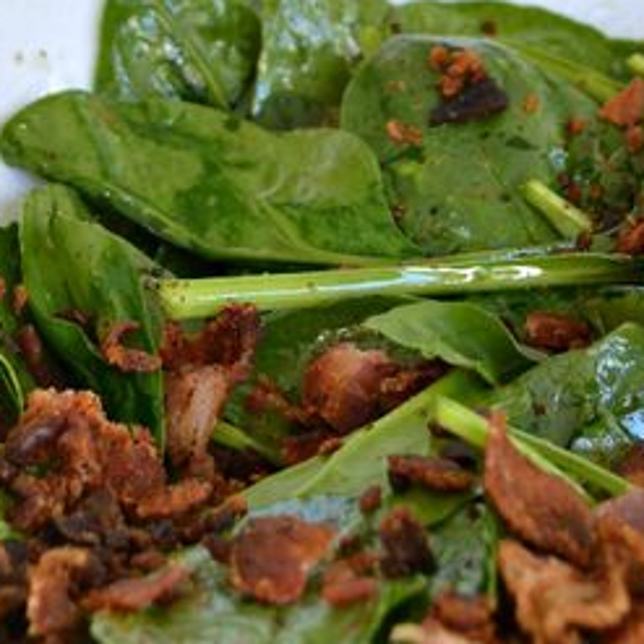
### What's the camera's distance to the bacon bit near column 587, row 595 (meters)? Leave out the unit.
0.501

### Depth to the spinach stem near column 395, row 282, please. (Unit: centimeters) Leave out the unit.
58.8

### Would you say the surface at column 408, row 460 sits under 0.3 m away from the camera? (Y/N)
N.

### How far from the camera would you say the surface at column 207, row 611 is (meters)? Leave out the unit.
0.514

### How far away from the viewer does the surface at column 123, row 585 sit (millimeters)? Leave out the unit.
519

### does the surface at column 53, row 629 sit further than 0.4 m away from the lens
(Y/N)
Y.

